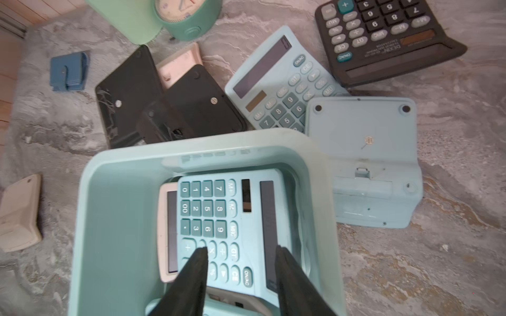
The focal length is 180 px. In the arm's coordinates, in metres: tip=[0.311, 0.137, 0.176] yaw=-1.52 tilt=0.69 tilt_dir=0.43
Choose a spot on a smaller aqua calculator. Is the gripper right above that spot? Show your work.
Smaller aqua calculator: pixel (224, 212)
Spot straight below the gripper: (269, 224)
Error right in the image ~ -0.052 m
Error up in the image ~ 0.009 m
Image right, in the arm's axes = (cos(yaw), sin(yaw)) = (cos(-1.52), sin(-1.52)) = (0.051, -0.999)
Image up, in the arm's axes = (-sin(yaw), cos(yaw)) = (0.999, 0.051)
Move = error right * image right + error up * image up = -0.052 * (0.051, -0.999) + 0.009 * (0.999, 0.051) = (0.006, 0.052) m
Goal = tip + move = (0.311, 0.137) + (0.006, 0.052) = (0.317, 0.189) m
Distance to move = sqrt(0.006**2 + 0.052**2) = 0.052 m
Lined up (within 0.02 m)? 0.052 >= 0.02, so no
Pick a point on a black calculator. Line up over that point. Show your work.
Black calculator: pixel (383, 38)
Spot straight below the gripper: (269, 224)
Error right in the image ~ 0.139 m
Error up in the image ~ 0.209 m
Image right, in the arm's axes = (cos(yaw), sin(yaw)) = (cos(-1.52), sin(-1.52)) = (0.051, -0.999)
Image up, in the arm's axes = (-sin(yaw), cos(yaw)) = (0.999, 0.051)
Move = error right * image right + error up * image up = 0.139 * (0.051, -0.999) + 0.209 * (0.999, 0.051) = (0.216, -0.128) m
Goal = tip + move = (0.311, 0.137) + (0.216, -0.128) = (0.527, 0.009) m
Distance to move = sqrt(0.216**2 + (-0.128)**2) = 0.251 m
Lined up to begin with (within 0.02 m)? 0.251 >= 0.02, so no
